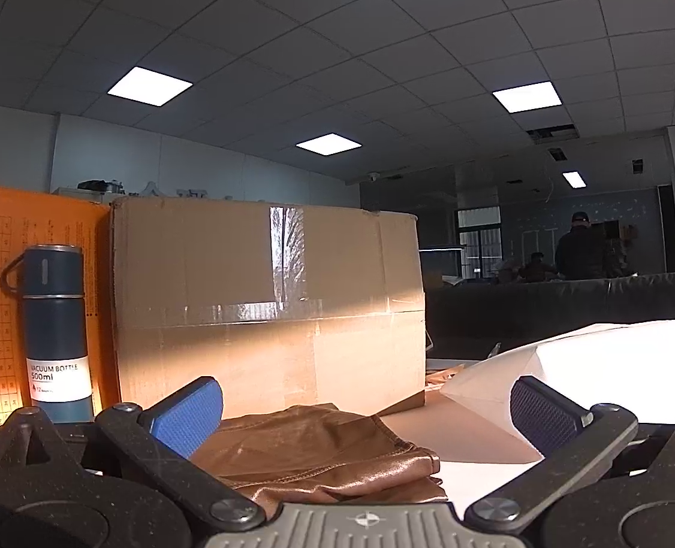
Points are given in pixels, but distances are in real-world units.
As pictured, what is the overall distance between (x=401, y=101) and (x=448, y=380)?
12.120 ft

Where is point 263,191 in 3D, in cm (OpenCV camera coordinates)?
(-91.0, -100.0, 536.7)

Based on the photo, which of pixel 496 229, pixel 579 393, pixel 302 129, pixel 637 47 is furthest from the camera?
pixel 496 229

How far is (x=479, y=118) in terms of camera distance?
4170mm

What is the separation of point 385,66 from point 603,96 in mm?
2101

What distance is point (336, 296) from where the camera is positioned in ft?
1.819

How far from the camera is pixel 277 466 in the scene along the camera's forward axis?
331 mm

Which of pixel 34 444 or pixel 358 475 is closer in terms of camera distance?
pixel 34 444

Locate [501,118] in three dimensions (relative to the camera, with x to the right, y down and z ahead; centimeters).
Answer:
(166.2, -159.6, 416.8)

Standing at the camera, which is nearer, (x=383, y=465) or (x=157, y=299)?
(x=383, y=465)

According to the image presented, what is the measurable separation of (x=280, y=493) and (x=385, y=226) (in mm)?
419

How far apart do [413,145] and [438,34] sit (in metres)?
2.329

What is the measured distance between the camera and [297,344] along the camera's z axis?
52.2 cm

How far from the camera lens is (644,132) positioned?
4.028m

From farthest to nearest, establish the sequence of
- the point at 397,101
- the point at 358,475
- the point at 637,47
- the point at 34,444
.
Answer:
the point at 397,101
the point at 637,47
the point at 358,475
the point at 34,444

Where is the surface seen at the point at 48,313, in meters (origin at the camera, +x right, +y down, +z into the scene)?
(-0.266, 0.036, 0.346)

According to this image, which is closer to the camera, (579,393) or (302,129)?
(579,393)

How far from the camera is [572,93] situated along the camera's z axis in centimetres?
341.2

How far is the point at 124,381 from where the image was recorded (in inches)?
16.59

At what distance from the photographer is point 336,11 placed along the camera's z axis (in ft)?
8.187

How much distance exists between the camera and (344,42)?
2.885 metres

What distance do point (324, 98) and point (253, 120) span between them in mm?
818

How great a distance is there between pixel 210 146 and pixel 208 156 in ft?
0.429
